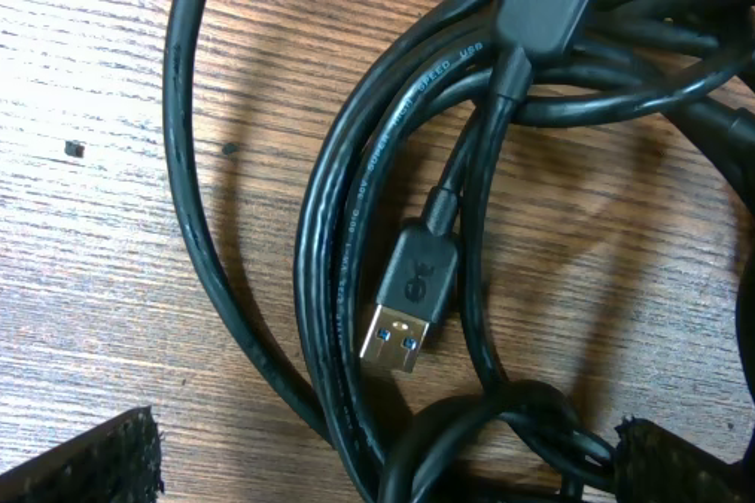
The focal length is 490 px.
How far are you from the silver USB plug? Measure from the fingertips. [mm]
22 millimetres
